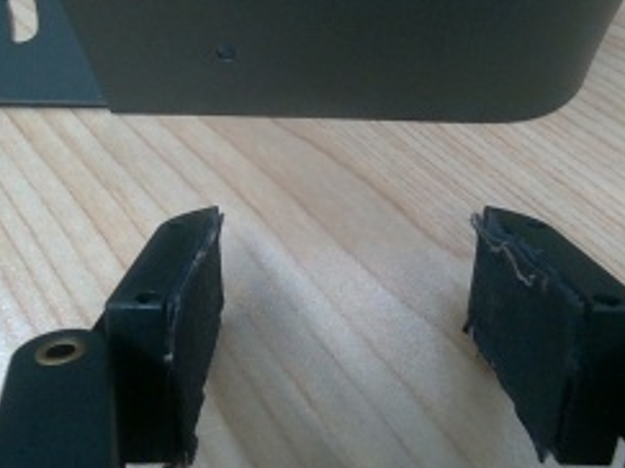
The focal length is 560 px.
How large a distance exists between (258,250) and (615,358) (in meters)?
0.07

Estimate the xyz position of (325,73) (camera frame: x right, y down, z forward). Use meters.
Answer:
(0.003, -0.035, 0.123)

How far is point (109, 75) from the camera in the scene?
0.13 m

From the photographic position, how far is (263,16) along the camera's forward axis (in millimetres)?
110

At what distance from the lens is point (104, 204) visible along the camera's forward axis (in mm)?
125

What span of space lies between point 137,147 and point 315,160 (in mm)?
43

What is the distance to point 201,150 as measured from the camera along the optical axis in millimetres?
132

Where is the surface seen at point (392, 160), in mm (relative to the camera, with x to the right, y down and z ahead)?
(18, -17, 130)

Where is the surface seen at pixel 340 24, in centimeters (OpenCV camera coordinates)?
(0.6, -4.2, 11.1)

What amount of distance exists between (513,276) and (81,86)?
0.12 m

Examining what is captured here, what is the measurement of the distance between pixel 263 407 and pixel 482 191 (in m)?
0.07

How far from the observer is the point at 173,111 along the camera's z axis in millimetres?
136

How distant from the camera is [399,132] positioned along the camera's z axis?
0.13 meters

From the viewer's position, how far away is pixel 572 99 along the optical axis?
0.14 meters

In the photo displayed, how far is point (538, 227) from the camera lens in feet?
0.27

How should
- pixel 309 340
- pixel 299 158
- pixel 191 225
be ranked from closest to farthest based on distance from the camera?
1. pixel 191 225
2. pixel 309 340
3. pixel 299 158

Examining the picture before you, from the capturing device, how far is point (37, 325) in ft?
0.36

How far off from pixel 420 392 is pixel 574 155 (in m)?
0.07

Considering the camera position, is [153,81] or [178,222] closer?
[178,222]

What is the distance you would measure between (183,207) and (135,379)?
6.1 centimetres

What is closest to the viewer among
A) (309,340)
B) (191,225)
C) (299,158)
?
(191,225)

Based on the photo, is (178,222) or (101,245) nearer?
(178,222)
